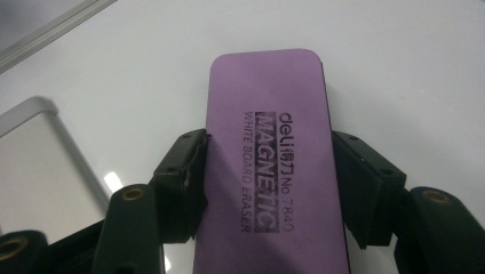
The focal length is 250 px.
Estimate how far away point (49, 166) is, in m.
0.130
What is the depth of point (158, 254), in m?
0.047
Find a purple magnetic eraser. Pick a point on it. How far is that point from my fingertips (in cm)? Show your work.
Where the fingertips would meet: at (261, 151), depth ~ 11.2 cm
Purple magnetic eraser: at (270, 231), depth ~ 7.5 cm
Forward = object depth - fingertip depth = 7.5 - 11.2 = -3.7 cm
Right of the fingertips ~ 0.0 cm
Down from the fingertips ~ 2.2 cm
Distance = sqrt(forward**2 + right**2 + down**2) = sqrt((-3.7)**2 + 0.0**2 + 2.2**2) = 4.3 cm
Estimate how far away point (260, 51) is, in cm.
9.9
